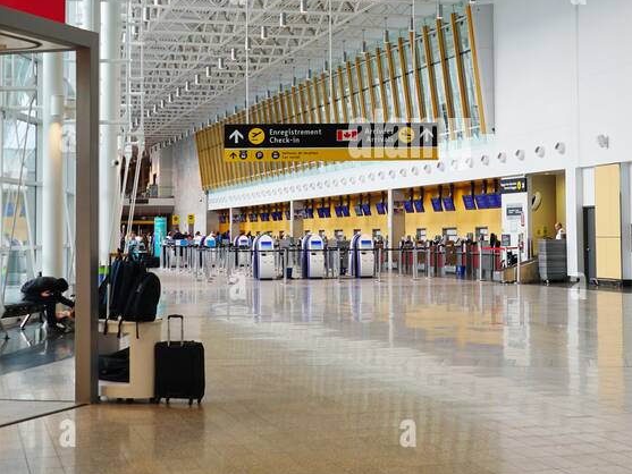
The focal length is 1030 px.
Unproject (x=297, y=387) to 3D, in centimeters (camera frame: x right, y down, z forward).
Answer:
(-15, 130, 907)

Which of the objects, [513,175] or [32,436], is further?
[513,175]

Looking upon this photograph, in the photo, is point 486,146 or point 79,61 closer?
point 79,61

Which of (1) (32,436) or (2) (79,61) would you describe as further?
(2) (79,61)

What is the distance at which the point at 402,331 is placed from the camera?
14.2 meters

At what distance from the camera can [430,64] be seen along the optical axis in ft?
115

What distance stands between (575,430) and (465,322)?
869 centimetres

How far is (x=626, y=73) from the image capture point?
22.8 m

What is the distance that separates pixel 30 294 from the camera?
13879 mm

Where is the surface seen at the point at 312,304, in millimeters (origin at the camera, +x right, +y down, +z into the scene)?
(-45, 1322, 20415)

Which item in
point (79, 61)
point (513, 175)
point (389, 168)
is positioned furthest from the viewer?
point (389, 168)

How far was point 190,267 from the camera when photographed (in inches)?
1814

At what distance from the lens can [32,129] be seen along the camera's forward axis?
1923cm

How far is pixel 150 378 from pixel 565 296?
14270mm

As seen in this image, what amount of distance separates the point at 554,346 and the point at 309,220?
39790 mm

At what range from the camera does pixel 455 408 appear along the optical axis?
7.81m

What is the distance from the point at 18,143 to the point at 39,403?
478 inches

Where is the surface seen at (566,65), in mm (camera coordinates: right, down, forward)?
(6480, -4439, 25990)

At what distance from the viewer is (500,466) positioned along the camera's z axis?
19.1 ft

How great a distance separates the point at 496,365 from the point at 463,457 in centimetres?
435

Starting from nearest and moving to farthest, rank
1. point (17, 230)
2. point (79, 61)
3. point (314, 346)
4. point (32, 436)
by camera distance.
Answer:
1. point (32, 436)
2. point (79, 61)
3. point (314, 346)
4. point (17, 230)

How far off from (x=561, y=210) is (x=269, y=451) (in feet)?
77.5

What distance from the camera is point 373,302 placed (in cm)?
2076
